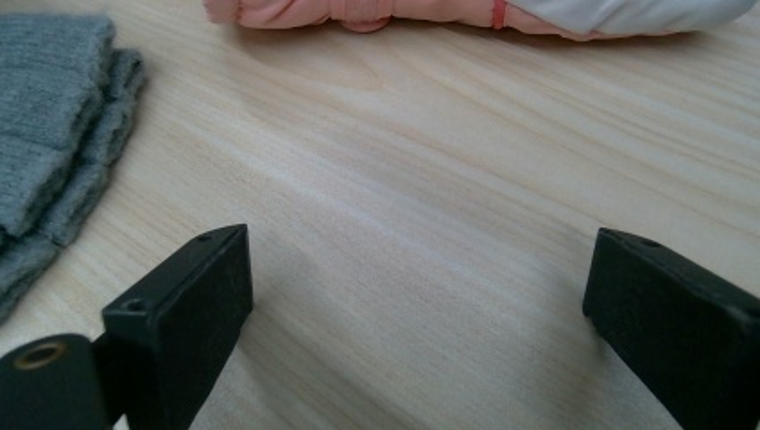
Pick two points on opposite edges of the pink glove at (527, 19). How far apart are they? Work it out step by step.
Real size ~ 17.4 cm
Endpoints: (210, 19), (734, 19)
Apparent size = 734 - 210 = 524 px
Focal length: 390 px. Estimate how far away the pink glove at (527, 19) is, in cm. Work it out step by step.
Distance from the camera = focal length * real size / apparent size = 390 * 17.4 / 524 = 13.0 cm
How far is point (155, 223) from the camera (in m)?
0.11
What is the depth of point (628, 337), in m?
0.07
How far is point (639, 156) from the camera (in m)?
0.12
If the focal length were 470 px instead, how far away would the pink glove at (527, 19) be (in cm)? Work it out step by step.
Distance from the camera = focal length * real size / apparent size = 470 * 17.4 / 524 = 15.6 cm
